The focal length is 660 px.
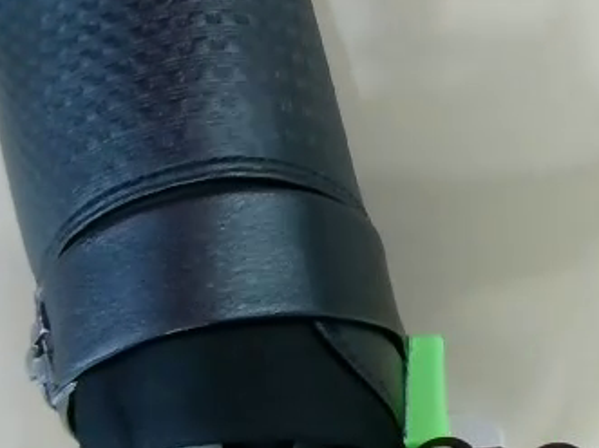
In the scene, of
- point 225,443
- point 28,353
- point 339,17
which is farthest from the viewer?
point 28,353

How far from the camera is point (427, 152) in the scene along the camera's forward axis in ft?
0.602

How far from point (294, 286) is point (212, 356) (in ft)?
0.058

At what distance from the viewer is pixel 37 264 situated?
0.126m

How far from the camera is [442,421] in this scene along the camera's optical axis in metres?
0.118

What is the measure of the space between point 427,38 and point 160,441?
12.7 cm

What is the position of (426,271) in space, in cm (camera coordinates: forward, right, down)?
(19.5, 3.8, 1.5)

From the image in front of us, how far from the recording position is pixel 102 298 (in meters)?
0.108

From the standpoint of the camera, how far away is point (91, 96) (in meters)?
0.118

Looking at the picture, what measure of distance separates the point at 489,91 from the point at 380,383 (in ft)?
0.325

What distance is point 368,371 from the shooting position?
11.3cm

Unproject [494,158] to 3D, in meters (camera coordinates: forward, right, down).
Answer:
(0.183, 0.056, -0.019)

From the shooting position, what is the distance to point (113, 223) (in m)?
0.111

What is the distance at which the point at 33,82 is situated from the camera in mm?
125

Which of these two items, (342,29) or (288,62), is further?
(342,29)

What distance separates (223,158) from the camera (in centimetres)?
11.3

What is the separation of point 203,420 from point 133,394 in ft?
0.042

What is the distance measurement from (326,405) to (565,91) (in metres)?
0.122

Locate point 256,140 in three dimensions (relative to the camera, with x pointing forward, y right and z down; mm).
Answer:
(115, -8, -15)

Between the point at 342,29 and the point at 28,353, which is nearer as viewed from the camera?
the point at 342,29

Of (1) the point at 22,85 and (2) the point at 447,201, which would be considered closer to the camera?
(1) the point at 22,85

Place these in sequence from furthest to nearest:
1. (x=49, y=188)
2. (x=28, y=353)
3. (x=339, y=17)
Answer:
(x=28, y=353), (x=339, y=17), (x=49, y=188)

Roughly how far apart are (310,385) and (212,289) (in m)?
0.022
